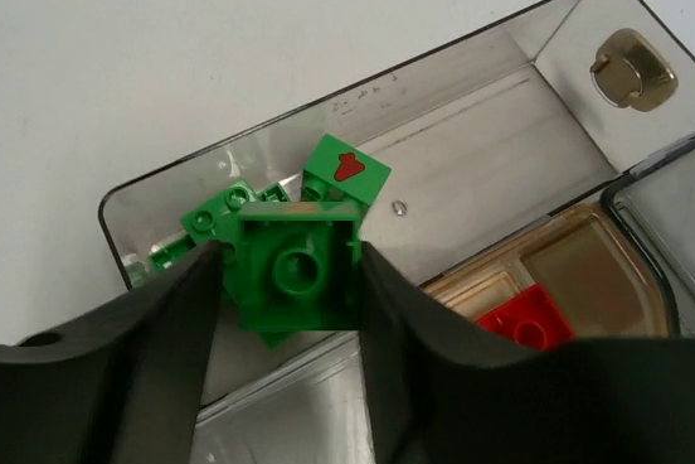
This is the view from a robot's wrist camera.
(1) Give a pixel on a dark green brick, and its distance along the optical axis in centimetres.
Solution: (295, 278), 13.8 cm
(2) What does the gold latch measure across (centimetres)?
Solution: Roughly 2.9 cm.
